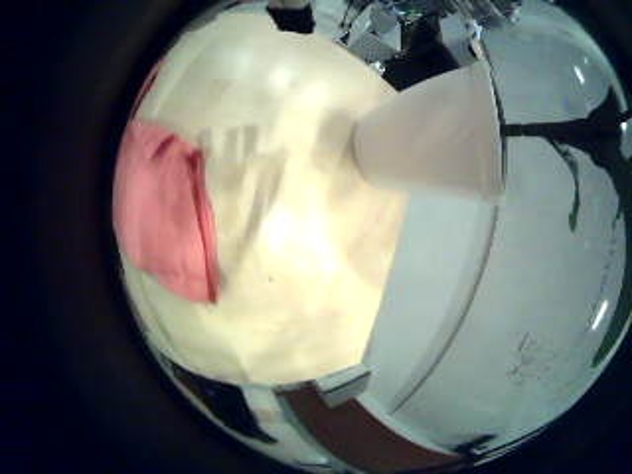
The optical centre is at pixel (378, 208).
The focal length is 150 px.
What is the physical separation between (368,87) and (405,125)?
174mm

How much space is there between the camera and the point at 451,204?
2.269 feet

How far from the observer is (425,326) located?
2.117 feet

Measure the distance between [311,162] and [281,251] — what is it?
13.7 centimetres

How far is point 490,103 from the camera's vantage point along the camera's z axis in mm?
81

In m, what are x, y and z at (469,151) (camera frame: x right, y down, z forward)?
(0.078, -0.050, 0.111)

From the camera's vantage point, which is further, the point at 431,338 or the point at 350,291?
the point at 431,338

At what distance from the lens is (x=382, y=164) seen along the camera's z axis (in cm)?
19.6

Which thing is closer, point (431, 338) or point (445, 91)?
point (445, 91)

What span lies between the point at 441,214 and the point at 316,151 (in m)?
0.669

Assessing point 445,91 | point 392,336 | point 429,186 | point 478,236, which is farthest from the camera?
point 392,336

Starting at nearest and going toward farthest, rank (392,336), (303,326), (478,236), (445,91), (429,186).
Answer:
(445,91) → (429,186) → (303,326) → (478,236) → (392,336)

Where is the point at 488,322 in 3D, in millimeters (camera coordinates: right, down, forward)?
(486, 506, 446)

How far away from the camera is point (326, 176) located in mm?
219

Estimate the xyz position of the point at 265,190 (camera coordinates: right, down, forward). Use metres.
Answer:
(-0.149, -0.024, 0.164)

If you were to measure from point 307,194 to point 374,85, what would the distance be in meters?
0.248

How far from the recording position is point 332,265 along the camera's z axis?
9.68 inches

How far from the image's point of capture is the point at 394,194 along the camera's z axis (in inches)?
12.63

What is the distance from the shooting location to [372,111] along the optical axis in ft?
0.665

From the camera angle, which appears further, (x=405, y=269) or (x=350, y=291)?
(x=405, y=269)

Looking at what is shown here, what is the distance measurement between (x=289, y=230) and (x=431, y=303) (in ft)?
2.519

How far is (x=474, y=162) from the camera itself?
0.369 ft

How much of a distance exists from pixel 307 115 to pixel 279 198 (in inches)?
4.95
